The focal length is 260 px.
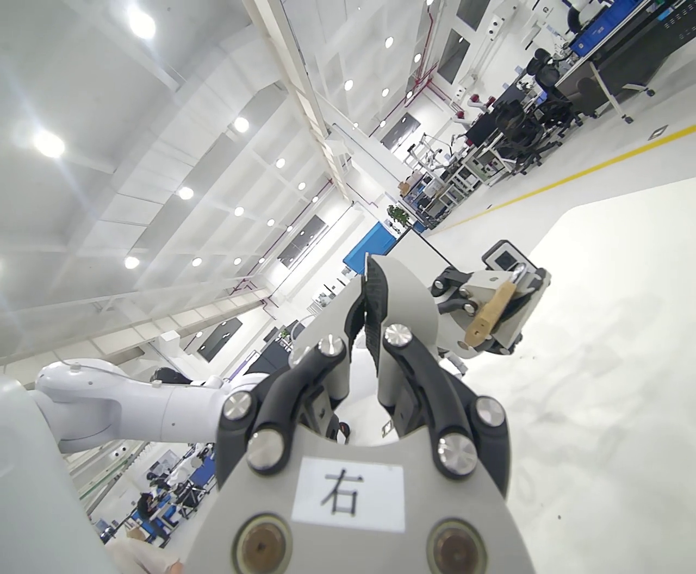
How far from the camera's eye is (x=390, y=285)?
10.1 centimetres

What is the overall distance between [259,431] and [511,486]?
1.122ft

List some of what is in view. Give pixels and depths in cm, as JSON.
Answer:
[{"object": "lock", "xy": [491, 314], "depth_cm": 15.7}]

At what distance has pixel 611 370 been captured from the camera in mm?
264

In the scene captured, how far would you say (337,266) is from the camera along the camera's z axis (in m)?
5.842

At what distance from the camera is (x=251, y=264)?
20.258ft

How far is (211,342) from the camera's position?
18.675ft

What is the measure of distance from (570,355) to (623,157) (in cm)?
242.6

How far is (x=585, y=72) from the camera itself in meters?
2.394

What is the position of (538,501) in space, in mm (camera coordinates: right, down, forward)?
(179, 221, 238)

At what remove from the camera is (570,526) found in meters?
0.199

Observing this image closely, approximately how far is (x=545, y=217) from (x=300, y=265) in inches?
187.04

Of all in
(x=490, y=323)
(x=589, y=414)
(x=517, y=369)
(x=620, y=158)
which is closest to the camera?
(x=490, y=323)

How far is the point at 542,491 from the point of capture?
0.241 meters

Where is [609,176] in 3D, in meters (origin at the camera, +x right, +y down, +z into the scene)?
(1.836, -0.729, 1.782)

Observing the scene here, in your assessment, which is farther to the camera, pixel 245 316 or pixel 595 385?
pixel 245 316

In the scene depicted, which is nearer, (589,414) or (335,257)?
(589,414)

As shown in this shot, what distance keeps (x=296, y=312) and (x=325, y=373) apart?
5.914 m
